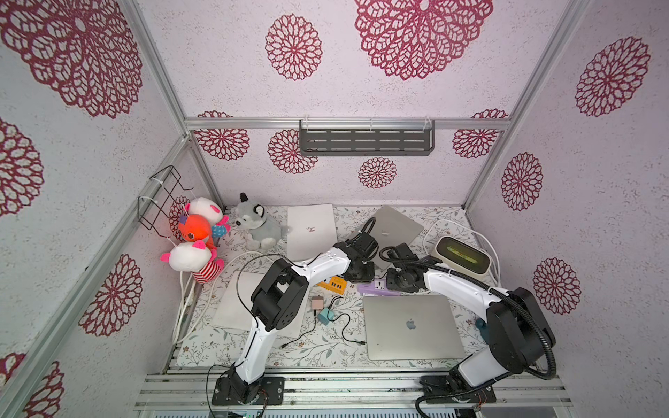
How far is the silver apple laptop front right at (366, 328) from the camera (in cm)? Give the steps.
Endpoints: (362, 296), (370, 361)
Real size ≈ 21.6 cm
Size in pixels = √((370 − 362)² + (361 − 296)²) = 65 px
Focal length ≈ 260 px
Distance = focal length × real size / size in pixels = 260 × 21.6 / 65 = 86.4 cm
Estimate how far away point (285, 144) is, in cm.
102.7
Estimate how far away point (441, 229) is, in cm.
115.3
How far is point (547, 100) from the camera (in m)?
0.814
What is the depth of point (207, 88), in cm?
86.0
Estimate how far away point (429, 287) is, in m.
0.628
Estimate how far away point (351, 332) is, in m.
0.865
